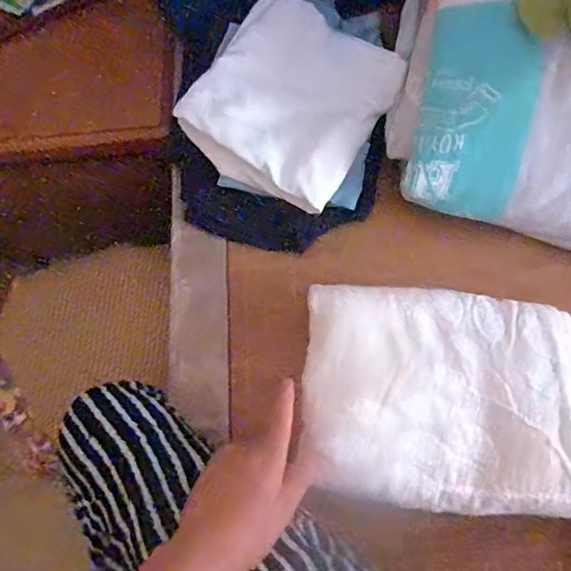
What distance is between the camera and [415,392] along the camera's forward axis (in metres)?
0.48

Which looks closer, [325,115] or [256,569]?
[256,569]

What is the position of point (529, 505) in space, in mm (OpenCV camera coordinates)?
(216, 194, 447)

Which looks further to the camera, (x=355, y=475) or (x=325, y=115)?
(x=325, y=115)

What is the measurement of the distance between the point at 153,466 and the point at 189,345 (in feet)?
0.49

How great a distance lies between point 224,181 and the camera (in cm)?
58.6

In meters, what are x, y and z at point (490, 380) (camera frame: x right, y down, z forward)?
(0.195, 0.090, 0.475)

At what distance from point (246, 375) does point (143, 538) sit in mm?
186

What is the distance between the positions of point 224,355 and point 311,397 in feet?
0.46

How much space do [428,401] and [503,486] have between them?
0.10 metres

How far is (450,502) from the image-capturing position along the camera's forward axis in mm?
463

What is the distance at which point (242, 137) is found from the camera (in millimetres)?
571

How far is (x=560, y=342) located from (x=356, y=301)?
207 millimetres

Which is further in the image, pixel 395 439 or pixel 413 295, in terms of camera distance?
pixel 413 295

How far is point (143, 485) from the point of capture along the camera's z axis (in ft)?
1.52

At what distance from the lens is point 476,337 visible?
49.6 cm

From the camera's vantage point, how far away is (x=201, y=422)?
557mm

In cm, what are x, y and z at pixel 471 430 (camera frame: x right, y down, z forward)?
(17.2, 13.4, 46.7)

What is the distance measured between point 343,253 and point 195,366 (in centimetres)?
21.4

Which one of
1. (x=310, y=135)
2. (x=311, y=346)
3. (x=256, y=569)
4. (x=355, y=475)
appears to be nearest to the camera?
(x=256, y=569)

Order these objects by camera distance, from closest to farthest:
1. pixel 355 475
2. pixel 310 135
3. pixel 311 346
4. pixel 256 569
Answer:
pixel 256 569, pixel 355 475, pixel 311 346, pixel 310 135

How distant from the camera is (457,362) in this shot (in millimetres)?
485

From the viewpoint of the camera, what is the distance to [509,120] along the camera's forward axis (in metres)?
0.50
